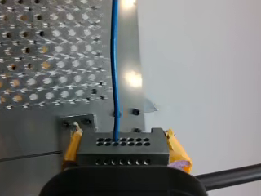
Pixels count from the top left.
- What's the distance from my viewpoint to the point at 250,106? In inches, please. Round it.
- 18 in
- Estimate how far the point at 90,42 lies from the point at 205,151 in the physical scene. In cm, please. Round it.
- 28 cm
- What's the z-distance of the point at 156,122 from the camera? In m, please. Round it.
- 0.41 m
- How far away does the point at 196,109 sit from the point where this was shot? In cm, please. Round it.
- 42 cm
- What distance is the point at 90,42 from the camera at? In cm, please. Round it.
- 33 cm
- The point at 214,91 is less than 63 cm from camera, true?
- yes
